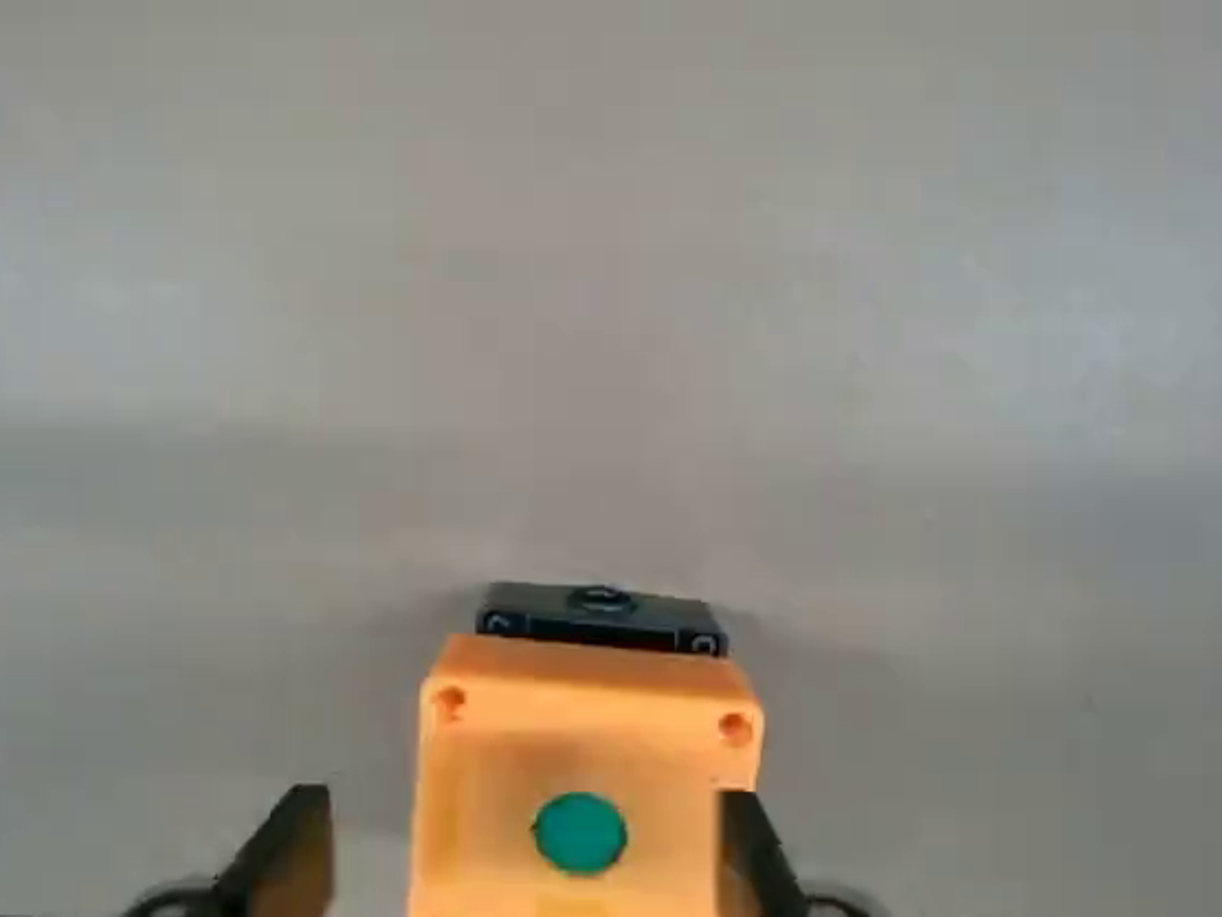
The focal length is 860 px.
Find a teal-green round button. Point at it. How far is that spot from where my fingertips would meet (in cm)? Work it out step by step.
Where the fingertips would meet: at (527, 816), depth ≈ 15.6 cm
Teal-green round button: at (581, 830), depth ≈ 19.5 cm
Ahead = object depth − fingertip depth = 19.5 − 15.6 = 3.9 cm
Right of the fingertips ≈ 1.0 cm
Down from the fingertips ≈ 1.6 cm
Total distance = √(ahead² + right² + down²) = √(3.9² + 1.0² + 1.6²) = 4.3 cm
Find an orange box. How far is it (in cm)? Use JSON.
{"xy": [528, 724], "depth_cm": 19.2}
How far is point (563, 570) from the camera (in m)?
0.266
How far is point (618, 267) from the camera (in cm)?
25.0
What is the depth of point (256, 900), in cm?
11.1
